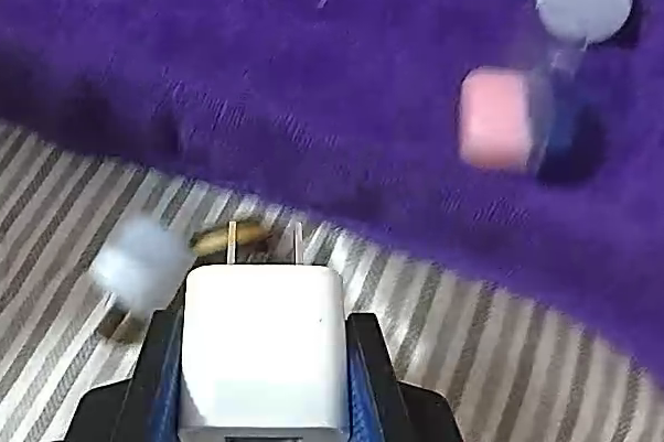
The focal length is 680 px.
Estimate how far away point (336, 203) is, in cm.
18.3
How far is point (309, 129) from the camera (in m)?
0.172
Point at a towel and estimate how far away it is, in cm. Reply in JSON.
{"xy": [275, 7], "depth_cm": 25.2}
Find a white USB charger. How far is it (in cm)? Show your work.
Location: (259, 362)
Endpoints: (181, 360), (346, 365)
Size in pixels = √((346 − 181)² + (365 − 360)²) = 165 px
Real size ≈ 2.6 cm
Depth = focal length × real size ÷ size in pixels = 680 × 2.6 ÷ 165 = 10.7 cm
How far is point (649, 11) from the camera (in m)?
0.222
